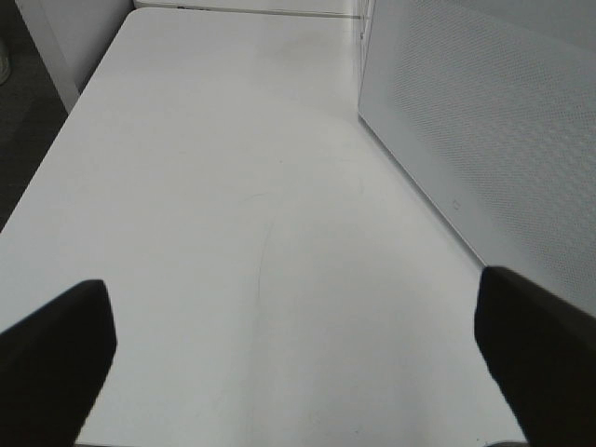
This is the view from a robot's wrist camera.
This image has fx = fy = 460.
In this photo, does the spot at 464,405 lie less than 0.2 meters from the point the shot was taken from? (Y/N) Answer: N
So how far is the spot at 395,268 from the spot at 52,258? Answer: 0.315 meters
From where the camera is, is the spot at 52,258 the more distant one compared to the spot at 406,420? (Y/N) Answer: Y
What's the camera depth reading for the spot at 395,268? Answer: 0.424 meters
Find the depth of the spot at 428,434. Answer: 0.336 meters
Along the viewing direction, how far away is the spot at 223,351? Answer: 0.372 meters
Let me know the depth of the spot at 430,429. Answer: 0.338 meters
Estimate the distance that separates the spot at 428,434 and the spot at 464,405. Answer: 0.036 meters
